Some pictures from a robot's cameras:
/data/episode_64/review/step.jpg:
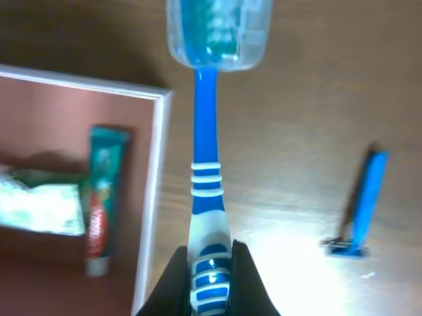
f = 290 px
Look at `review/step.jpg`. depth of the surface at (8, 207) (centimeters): 24.0
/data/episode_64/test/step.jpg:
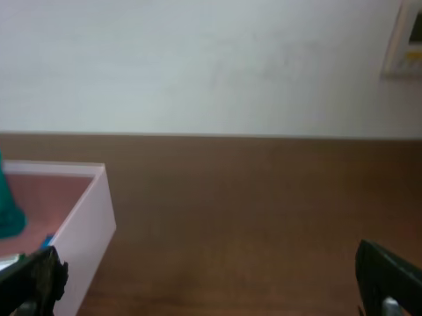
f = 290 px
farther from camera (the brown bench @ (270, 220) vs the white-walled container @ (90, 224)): brown bench
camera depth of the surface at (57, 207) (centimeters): 35.3
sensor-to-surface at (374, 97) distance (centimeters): 59.0
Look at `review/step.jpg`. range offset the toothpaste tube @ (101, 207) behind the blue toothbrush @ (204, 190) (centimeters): 16.6
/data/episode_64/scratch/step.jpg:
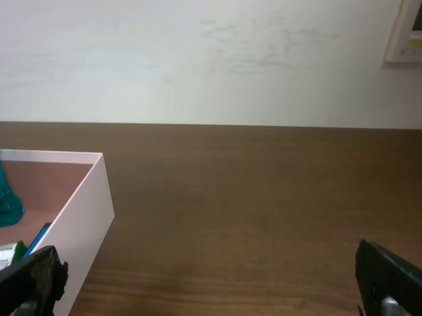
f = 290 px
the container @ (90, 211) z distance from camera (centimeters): 28.1
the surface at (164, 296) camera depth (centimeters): 26.7
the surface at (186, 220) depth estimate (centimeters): 36.0
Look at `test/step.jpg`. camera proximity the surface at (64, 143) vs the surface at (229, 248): surface at (229, 248)
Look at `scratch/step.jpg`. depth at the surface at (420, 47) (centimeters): 53.4
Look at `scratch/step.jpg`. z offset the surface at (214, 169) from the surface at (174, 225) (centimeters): 11.5
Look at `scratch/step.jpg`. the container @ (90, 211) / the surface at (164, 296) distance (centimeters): 11.1
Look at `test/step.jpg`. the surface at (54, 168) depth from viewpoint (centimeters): 32.7
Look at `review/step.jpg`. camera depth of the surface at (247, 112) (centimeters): 26.2
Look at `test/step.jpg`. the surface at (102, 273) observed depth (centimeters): 29.9
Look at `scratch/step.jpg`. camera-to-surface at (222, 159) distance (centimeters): 49.6
